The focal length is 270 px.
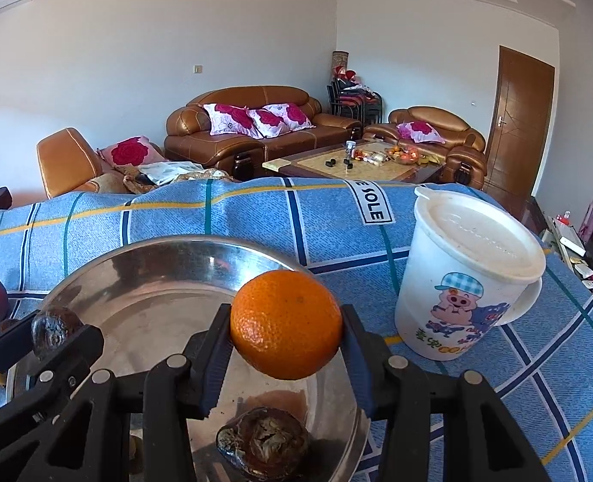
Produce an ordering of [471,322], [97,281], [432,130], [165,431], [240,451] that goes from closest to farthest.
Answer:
[165,431] → [240,451] → [471,322] → [97,281] → [432,130]

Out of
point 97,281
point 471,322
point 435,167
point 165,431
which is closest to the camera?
point 165,431

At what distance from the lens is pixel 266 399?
139 millimetres

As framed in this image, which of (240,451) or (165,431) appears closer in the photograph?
(165,431)

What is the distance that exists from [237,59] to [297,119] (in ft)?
3.363

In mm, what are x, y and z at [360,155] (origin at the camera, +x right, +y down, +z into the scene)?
(430, -574, 1672)

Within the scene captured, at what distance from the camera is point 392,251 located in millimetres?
231

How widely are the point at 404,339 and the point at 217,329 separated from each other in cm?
14.5

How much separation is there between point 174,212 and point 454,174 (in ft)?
9.706

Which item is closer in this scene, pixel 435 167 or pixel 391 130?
pixel 435 167

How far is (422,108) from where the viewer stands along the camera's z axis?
9.708ft

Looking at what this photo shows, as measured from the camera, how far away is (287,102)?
2.854 metres

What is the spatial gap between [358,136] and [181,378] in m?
3.499

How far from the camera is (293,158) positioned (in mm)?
1603

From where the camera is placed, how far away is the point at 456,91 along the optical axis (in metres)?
2.760

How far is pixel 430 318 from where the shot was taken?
0.480ft

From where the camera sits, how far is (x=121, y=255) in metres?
0.185

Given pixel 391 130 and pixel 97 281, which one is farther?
pixel 391 130

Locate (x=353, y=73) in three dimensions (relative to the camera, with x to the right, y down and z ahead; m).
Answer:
(0.884, -2.527, 3.350)

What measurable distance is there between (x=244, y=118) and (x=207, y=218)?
7.359ft

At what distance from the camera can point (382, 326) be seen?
0.191 metres

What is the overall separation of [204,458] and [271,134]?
2410mm

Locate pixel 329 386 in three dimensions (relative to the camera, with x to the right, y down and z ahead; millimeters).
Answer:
(19, 83, 134)
